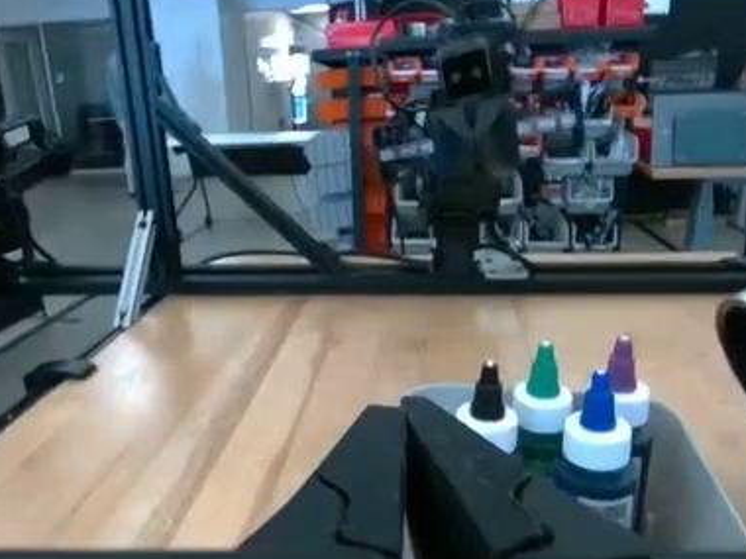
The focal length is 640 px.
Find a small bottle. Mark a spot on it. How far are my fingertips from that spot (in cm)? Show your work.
Where the fingertips would meet: pixel (403, 423), depth: about 10.9 cm
Small bottle: pixel (595, 475), depth: about 27.8 cm
Ahead = object depth - fingertip depth = 27.8 - 10.9 = 16.9 cm
Right of the fingertips: about 10.0 cm
Down from the fingertips: about 5.2 cm
Total distance = sqrt(ahead^2 + right^2 + down^2) = sqrt(16.9^2 + 10.0^2 + 5.2^2) = 20.3 cm
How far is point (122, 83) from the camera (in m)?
0.720
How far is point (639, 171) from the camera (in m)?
2.169
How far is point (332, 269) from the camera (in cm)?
76.0
